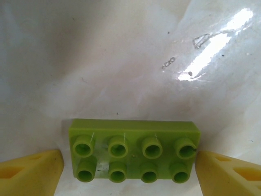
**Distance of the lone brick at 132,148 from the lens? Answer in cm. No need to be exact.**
roughly 8 cm

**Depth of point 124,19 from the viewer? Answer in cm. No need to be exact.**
roughly 7 cm

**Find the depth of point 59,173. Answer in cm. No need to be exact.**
roughly 9 cm

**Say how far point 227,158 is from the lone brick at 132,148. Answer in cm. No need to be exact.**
roughly 5 cm

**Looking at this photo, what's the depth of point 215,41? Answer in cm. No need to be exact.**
roughly 7 cm

